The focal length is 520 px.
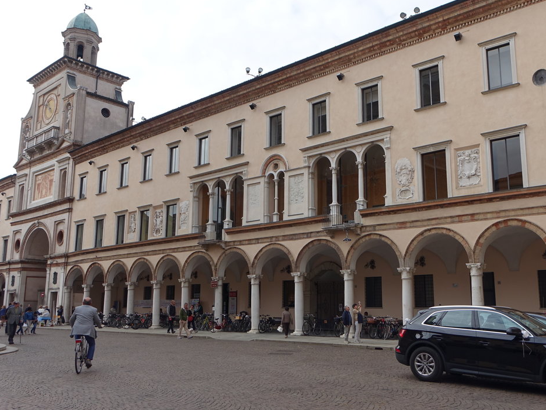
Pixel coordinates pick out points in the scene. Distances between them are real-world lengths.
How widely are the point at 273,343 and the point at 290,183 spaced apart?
24.6 ft

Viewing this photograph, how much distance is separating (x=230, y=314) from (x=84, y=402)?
837 inches

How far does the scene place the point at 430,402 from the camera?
827 centimetres

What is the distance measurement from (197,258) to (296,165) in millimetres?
8560

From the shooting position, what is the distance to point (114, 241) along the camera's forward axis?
3483 cm

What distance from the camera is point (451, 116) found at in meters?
19.3

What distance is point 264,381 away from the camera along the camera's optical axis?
10618mm

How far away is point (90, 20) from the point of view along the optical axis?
45.2 metres

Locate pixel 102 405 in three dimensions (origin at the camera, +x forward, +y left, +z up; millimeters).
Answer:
(8217, 2613, -3079)

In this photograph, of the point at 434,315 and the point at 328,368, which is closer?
the point at 434,315

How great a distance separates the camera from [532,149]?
17.0m

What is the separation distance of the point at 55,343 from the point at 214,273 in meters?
8.55

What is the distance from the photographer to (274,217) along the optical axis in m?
25.0

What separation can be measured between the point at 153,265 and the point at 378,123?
1657 cm

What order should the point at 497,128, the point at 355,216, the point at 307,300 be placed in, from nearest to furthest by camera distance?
1. the point at 497,128
2. the point at 355,216
3. the point at 307,300

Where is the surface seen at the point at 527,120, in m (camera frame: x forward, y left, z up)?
(17.27, -8.62, 2.87)

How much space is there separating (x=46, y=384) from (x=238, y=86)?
19856mm

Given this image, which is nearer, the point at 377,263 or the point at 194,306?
the point at 377,263

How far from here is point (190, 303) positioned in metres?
30.5

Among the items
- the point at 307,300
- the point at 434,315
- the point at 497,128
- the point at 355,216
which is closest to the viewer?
the point at 434,315

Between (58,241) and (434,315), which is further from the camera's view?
(58,241)

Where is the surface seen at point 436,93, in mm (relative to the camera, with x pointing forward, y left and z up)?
(20081, -6380, 4330)

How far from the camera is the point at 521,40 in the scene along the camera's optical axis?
58.6 ft
